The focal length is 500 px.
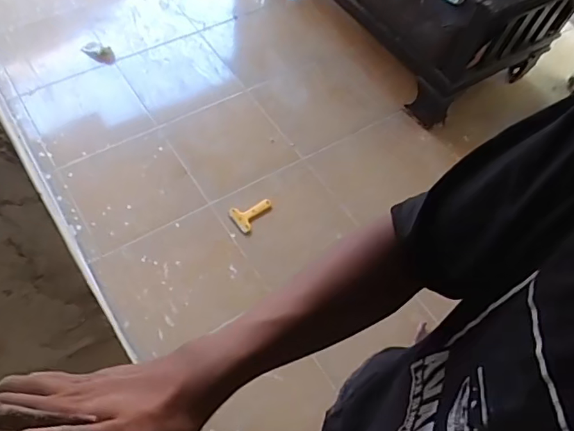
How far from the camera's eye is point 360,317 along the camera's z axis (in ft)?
1.314

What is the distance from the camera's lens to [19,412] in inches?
10.55

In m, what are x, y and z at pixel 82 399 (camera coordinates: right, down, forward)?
(-0.118, 0.106, 0.280)

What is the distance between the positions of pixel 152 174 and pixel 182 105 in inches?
15.87

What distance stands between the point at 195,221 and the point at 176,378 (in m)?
1.334

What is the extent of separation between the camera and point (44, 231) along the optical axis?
488 mm

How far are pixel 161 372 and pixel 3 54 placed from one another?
188.4 centimetres

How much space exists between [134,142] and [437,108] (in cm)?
116.1

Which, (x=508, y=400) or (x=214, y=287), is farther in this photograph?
(x=214, y=287)

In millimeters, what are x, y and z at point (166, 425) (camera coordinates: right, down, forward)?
(-67, 117, 275)

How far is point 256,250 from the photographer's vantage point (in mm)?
1587

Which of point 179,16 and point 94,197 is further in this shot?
point 179,16

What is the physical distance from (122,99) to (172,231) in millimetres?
623

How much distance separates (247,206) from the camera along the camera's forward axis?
5.408ft

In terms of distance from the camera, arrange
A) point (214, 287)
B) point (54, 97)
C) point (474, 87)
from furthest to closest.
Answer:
point (474, 87) > point (54, 97) > point (214, 287)

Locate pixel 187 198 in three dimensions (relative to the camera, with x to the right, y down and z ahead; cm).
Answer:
(-33.3, -5.7, 164.4)

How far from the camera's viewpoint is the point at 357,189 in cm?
179.9

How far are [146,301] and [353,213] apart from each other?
743 mm

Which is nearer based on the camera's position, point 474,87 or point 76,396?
point 76,396

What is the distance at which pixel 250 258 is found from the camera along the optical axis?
61.87 inches

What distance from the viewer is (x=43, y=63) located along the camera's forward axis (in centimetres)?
184.1

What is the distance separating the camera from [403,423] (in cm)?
41.5

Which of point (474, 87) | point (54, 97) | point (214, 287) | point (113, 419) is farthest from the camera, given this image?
point (474, 87)
